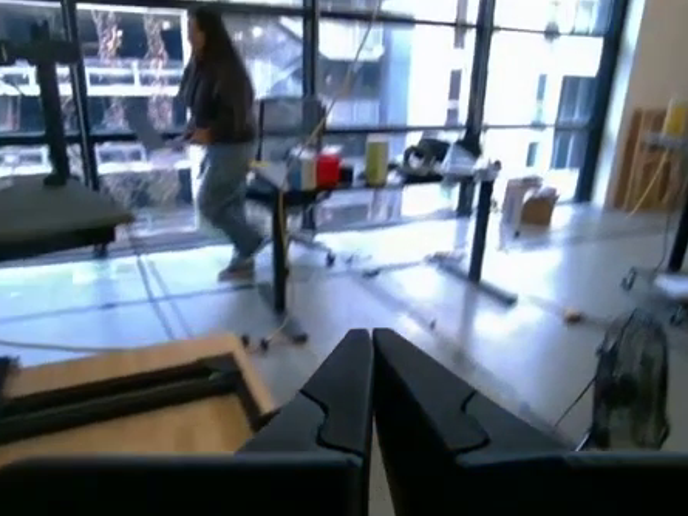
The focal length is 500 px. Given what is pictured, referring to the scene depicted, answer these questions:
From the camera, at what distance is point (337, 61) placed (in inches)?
146.91

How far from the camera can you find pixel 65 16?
2.969 meters

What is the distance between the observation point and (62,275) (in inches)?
125.57

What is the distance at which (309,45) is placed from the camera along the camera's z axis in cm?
362.5

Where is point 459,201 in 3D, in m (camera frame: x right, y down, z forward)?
(1.055, -0.515, 4.607)

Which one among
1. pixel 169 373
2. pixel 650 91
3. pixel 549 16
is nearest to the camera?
pixel 169 373

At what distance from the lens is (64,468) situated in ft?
0.111

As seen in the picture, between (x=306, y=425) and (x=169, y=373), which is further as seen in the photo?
(x=169, y=373)

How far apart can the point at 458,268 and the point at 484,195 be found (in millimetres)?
623

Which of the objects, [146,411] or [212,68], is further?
[212,68]

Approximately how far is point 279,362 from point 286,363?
0.132ft

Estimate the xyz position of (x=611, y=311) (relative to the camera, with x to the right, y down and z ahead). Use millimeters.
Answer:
(1586, 317, 3002)

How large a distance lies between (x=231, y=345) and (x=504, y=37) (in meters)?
4.394

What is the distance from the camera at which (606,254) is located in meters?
3.947

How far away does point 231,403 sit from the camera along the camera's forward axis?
0.691m

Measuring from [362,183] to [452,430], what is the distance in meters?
2.392

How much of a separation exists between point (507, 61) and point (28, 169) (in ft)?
12.778

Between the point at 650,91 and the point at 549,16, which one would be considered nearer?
the point at 549,16

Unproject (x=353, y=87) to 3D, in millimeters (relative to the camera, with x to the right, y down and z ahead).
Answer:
(68, -1310, 3842)

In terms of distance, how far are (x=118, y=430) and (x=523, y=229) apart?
14.198 feet

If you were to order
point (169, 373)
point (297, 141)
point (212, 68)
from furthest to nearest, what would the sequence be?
point (297, 141)
point (212, 68)
point (169, 373)

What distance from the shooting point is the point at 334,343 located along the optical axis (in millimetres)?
2544

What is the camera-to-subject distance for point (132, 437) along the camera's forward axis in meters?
0.621
